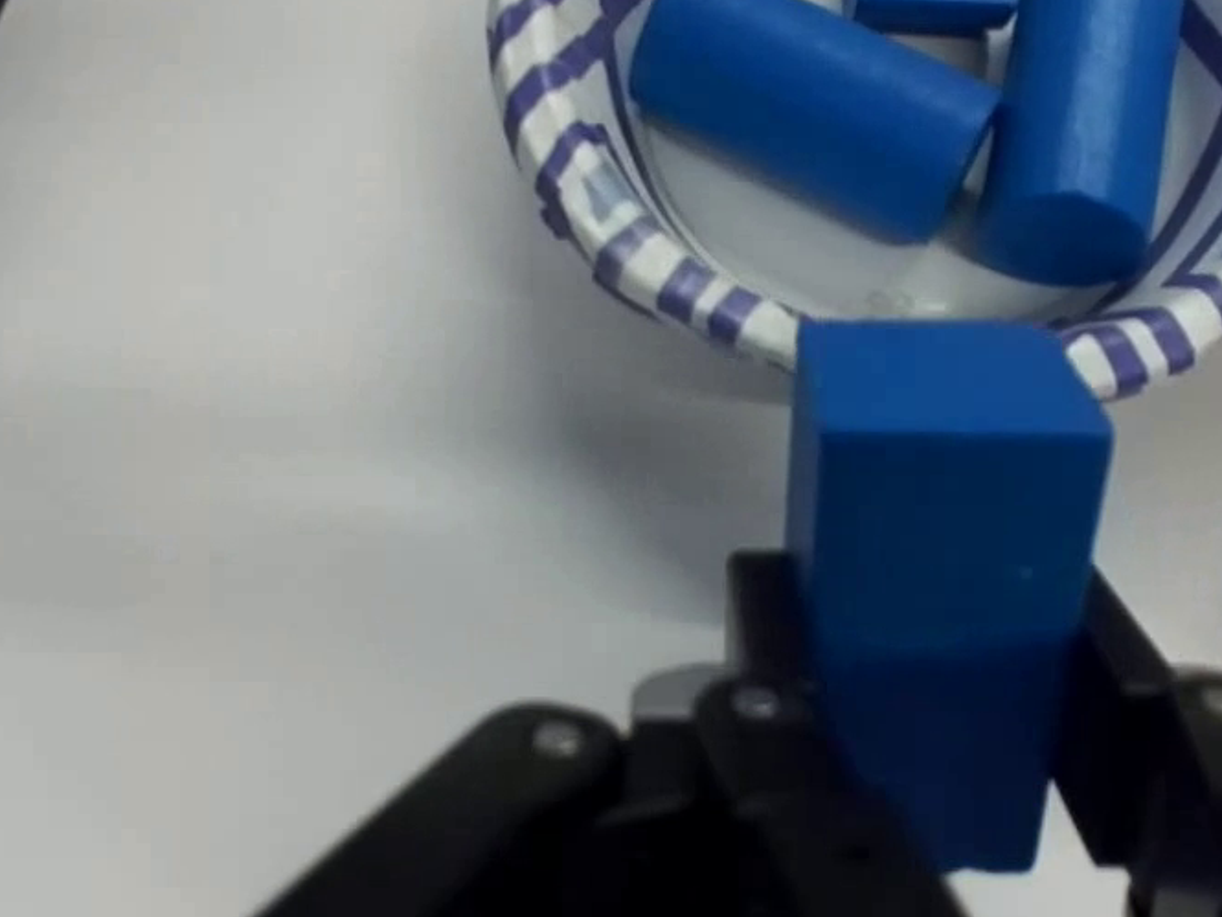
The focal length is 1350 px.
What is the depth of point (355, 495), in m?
0.24
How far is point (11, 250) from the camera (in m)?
0.26
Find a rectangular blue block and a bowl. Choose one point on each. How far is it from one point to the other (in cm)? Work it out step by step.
Rectangular blue block: at (949, 419), depth ≈ 14.1 cm
Bowl: at (769, 254), depth ≈ 25.4 cm
Gap across the image ≈ 3.9 cm
Depth gap = 25.4 − 14.1 = 11.3 cm
Total distance = √(gap across the image² + depth gap²) = √(3.9² + 11.3²) = 12.0 cm
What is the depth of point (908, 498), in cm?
14.1
